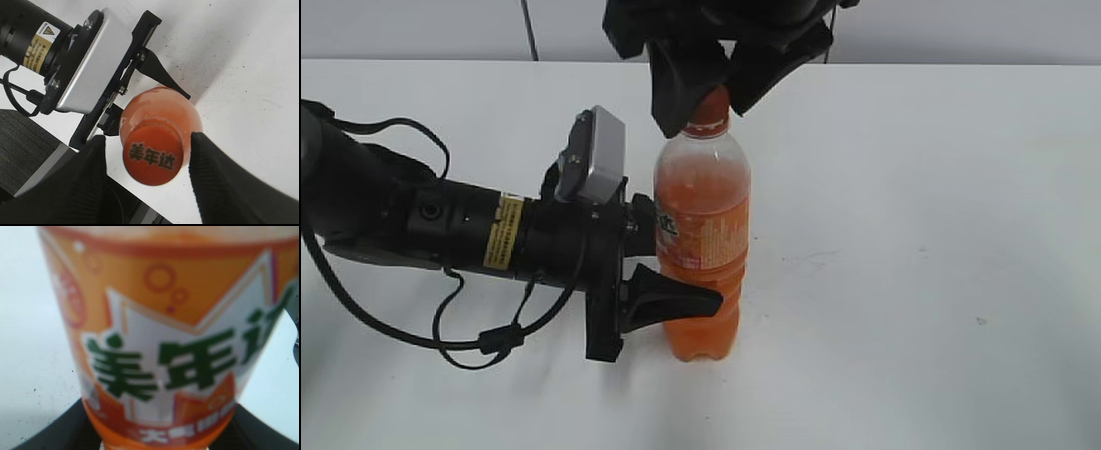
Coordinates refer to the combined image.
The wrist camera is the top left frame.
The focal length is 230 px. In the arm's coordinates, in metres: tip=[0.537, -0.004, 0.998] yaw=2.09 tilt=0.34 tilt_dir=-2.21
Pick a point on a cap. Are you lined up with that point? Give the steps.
Cap: pixel (152, 156)
Spot straight below the gripper: (148, 151)
Gap right in the picture ≈ 0.004 m
Gap up in the picture ≈ 0.003 m
Picture right, in the arm's axes = (cos(yaw), sin(yaw)) = (cos(2.09), sin(2.09)) = (-0.496, 0.868)
Picture up, in the arm's axes = (-sin(yaw), cos(yaw)) = (-0.868, -0.496)
Move = gap right × picture right + gap up × picture up = 0.004 × (-0.496, 0.868) + 0.003 × (-0.868, -0.496) = (-0.005, 0.002) m
New position = tip + move = (0.537, -0.004) + (-0.005, 0.002) = (0.532, -0.002) m
Length of the move = √((-0.005)² + 0.002²) = 0.005 m
Lined up (within 0.02 m)? 0.005 < 0.02, so yes
